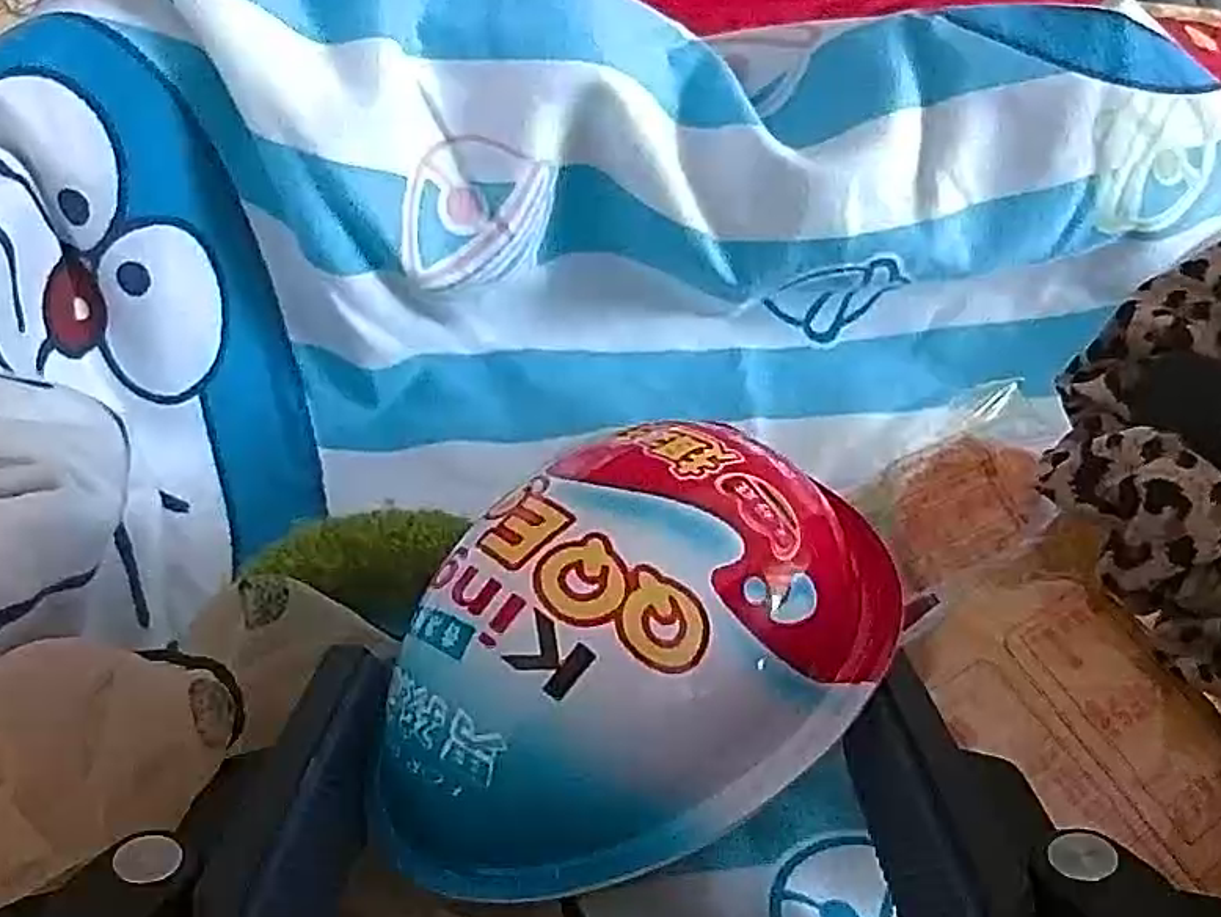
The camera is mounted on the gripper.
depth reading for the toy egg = 9.2 centimeters
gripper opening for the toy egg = 4.2 centimeters
